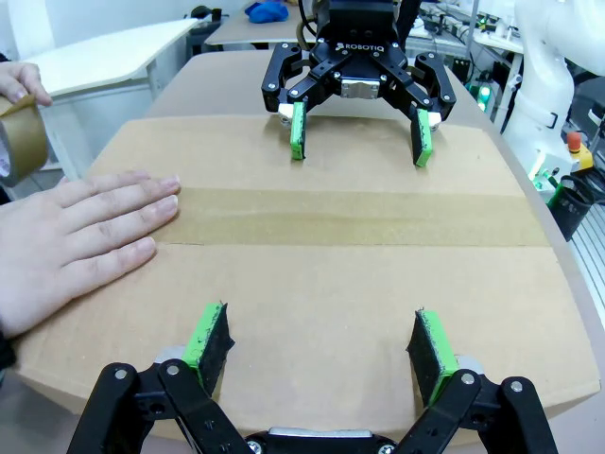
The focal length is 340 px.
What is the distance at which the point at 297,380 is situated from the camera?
0.434 feet

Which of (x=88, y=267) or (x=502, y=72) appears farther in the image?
(x=502, y=72)

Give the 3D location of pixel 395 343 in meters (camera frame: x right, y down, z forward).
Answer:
(0.041, 0.050, 0.144)

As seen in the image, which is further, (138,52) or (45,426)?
(138,52)

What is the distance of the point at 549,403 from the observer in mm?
114

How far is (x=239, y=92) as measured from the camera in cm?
55.8

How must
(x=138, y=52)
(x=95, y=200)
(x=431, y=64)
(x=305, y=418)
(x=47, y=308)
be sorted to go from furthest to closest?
(x=138, y=52) > (x=431, y=64) > (x=95, y=200) > (x=47, y=308) > (x=305, y=418)

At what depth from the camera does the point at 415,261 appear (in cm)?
17.7

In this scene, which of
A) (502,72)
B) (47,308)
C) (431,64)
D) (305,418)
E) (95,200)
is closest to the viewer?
(305,418)

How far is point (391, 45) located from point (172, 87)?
0.483 metres

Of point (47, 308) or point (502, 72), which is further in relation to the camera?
point (502, 72)

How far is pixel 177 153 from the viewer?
24.9 cm

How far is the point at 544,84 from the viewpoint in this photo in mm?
466

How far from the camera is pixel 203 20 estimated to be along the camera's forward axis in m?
2.292

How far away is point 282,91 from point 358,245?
5.70 inches

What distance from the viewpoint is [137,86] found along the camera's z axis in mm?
897

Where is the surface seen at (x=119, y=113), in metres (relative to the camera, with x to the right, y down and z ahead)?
(-0.965, -0.622, 1.556)

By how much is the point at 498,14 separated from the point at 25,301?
196.4 centimetres

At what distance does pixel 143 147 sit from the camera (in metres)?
0.259

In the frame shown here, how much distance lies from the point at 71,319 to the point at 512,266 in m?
0.248

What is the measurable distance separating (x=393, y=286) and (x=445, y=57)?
1.619m

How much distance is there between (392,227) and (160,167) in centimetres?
17.2

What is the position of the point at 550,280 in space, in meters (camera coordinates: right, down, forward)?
(0.146, 0.028, 0.164)
